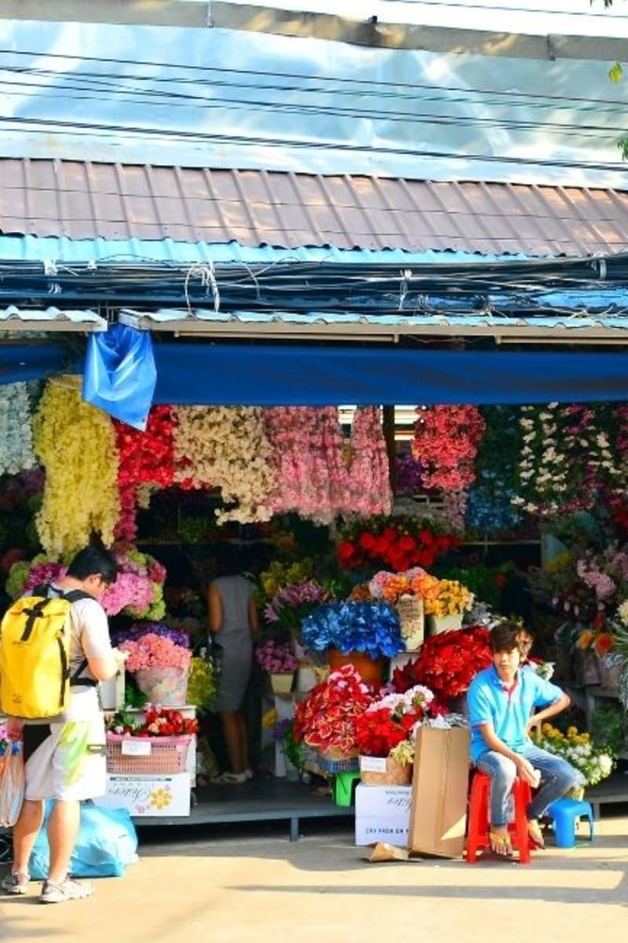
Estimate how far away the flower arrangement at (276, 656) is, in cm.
1107.8
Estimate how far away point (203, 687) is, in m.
10.406
